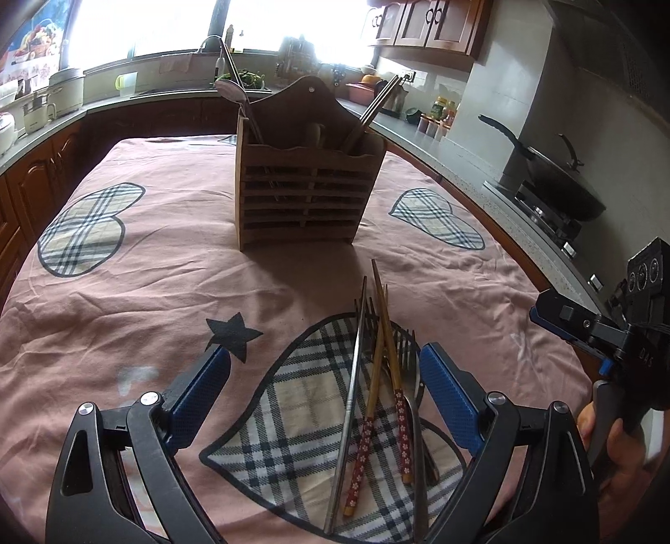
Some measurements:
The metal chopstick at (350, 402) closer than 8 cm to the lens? No.
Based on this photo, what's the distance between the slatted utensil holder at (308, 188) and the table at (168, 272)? About 16.2 cm, straight-line.
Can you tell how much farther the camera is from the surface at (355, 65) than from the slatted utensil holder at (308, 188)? Around 133.5 cm deeper.
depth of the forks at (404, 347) 22.3 cm.
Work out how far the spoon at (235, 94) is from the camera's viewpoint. That's 19.1 cm.
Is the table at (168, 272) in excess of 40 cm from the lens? No.
